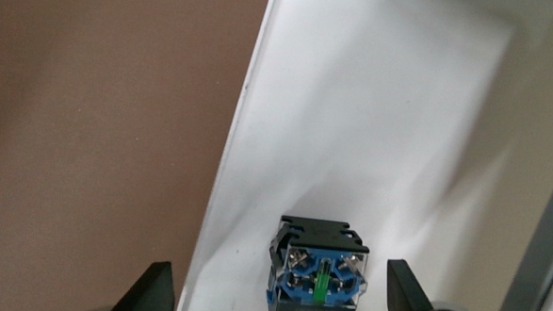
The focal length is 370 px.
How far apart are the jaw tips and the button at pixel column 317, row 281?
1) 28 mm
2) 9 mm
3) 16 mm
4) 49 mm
1) 28 mm
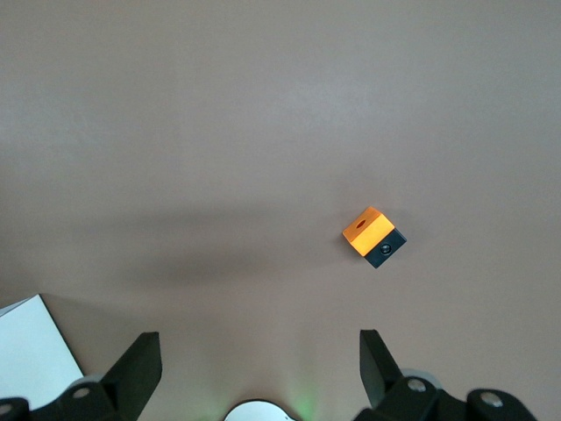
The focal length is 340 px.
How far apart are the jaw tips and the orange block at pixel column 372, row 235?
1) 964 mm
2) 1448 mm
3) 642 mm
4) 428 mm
4) 428 mm
